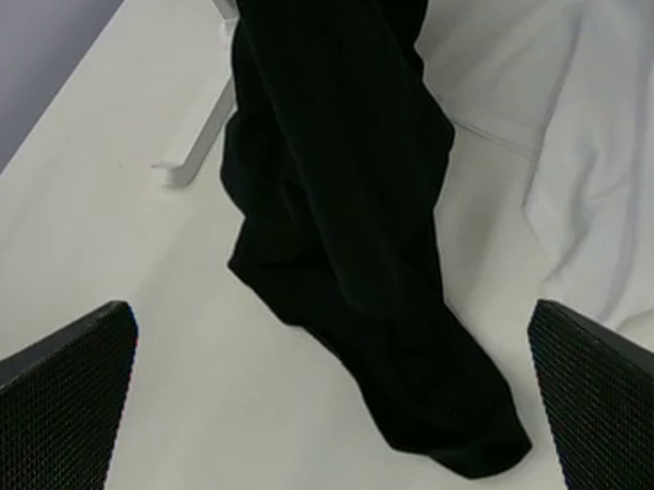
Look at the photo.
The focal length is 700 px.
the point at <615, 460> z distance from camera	11 cm
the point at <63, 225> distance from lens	69 cm
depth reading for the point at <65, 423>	12 cm
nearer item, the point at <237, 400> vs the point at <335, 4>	the point at <335, 4>
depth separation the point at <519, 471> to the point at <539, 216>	7 cm
